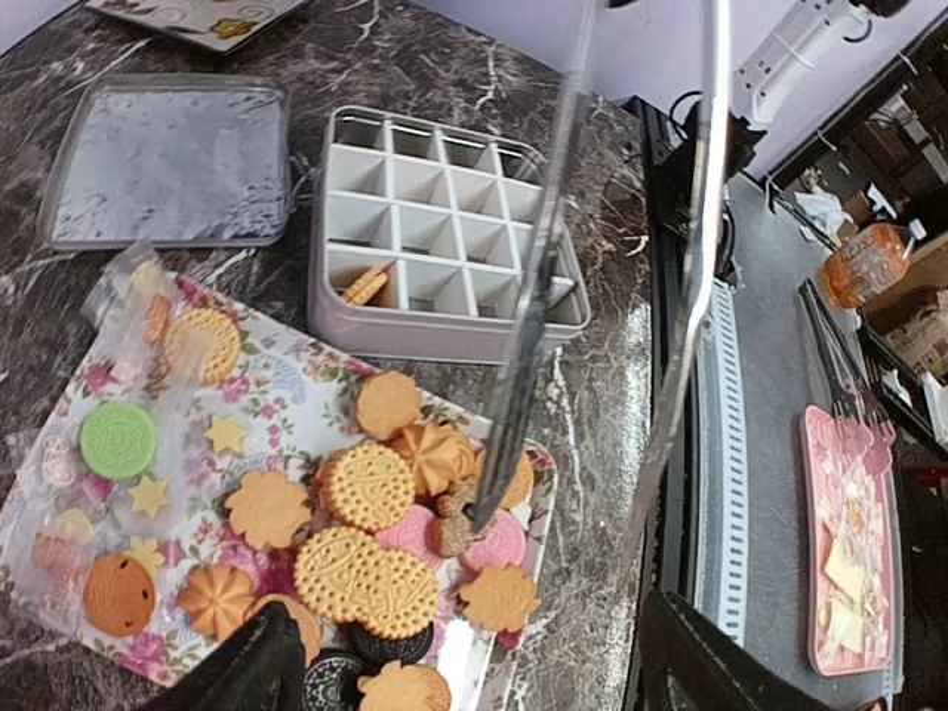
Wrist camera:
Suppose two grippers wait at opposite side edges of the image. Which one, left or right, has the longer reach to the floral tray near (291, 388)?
right

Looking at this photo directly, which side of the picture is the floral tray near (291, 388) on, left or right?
left

